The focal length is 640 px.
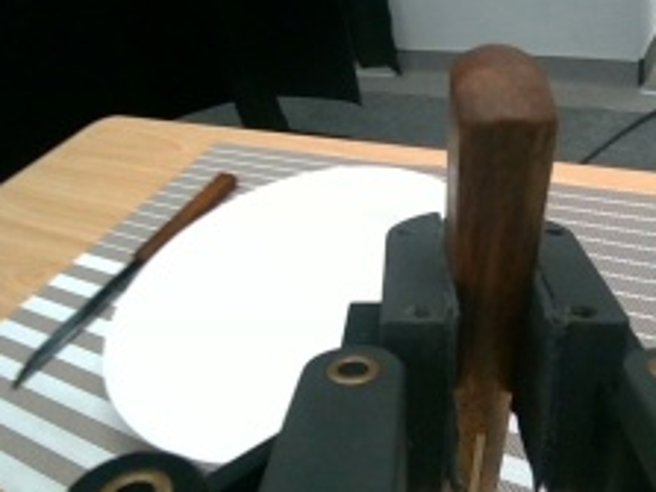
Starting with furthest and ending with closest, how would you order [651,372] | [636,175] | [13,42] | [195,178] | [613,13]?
[613,13] → [13,42] → [195,178] → [636,175] → [651,372]

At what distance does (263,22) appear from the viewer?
160.3cm

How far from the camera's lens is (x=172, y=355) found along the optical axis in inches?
13.81

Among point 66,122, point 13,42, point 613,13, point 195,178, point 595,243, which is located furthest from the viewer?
point 613,13

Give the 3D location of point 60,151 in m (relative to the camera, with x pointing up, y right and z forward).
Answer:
(0.093, -0.257, 0.664)

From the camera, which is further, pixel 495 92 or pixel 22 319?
pixel 22 319

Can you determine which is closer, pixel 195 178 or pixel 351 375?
pixel 351 375

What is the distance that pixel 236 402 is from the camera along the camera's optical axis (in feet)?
1.057

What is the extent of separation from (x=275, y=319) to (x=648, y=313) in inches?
7.92

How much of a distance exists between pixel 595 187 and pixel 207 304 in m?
0.249

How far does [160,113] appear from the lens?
1634 mm

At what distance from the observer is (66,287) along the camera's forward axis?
47.3 centimetres

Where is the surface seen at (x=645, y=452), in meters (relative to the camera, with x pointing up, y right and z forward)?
(-0.021, 0.032, 0.061)

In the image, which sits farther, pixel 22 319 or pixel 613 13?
pixel 613 13

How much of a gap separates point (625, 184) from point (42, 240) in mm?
437

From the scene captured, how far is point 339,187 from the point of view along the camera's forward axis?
413 mm

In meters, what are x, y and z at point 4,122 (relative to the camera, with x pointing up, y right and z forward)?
(0.241, -0.617, 1.328)

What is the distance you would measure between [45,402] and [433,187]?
253 millimetres

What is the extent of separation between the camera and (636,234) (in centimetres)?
34.7

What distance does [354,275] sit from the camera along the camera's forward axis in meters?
0.380

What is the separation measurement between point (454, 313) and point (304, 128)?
1945 millimetres

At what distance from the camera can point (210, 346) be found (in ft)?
1.191

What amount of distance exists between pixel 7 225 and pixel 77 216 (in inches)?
2.64
